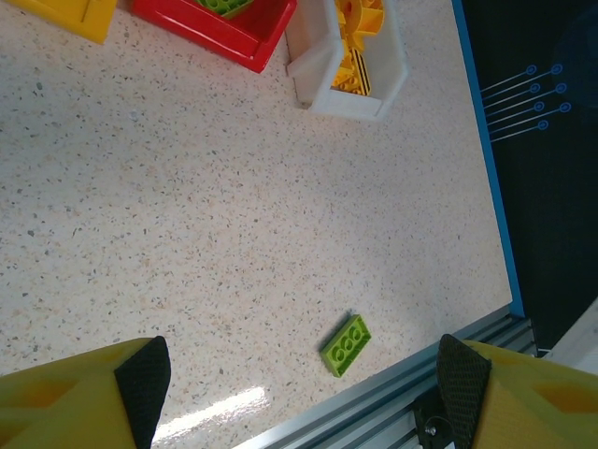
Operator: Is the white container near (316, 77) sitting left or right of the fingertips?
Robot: Right, I think.
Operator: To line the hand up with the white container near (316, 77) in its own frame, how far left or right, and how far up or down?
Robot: It's 1.0 centimeters right and 3.8 centimeters up.
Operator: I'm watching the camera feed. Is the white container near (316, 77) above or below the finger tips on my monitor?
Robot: The white container near (316, 77) appears above the finger tips in the photo.
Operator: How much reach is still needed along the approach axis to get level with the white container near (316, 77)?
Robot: It's 33.5 centimeters.
